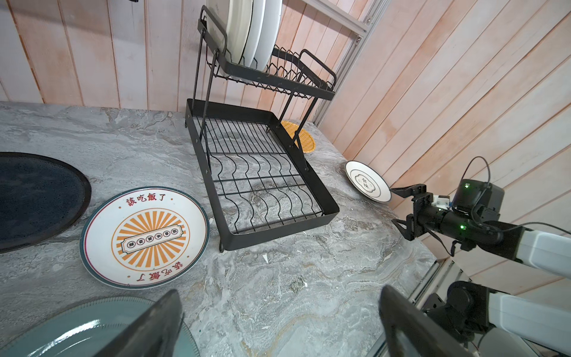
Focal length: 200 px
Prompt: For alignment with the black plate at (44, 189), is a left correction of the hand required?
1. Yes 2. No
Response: 1. Yes

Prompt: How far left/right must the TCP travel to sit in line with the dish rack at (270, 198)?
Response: left by 0.018 metres

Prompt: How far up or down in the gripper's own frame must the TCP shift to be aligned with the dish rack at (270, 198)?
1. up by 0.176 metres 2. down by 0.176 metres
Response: 2. down by 0.176 metres

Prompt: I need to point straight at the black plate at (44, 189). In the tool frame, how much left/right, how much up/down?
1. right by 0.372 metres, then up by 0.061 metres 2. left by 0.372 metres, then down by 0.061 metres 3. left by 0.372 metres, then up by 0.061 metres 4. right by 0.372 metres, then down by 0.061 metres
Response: 2. left by 0.372 metres, then down by 0.061 metres

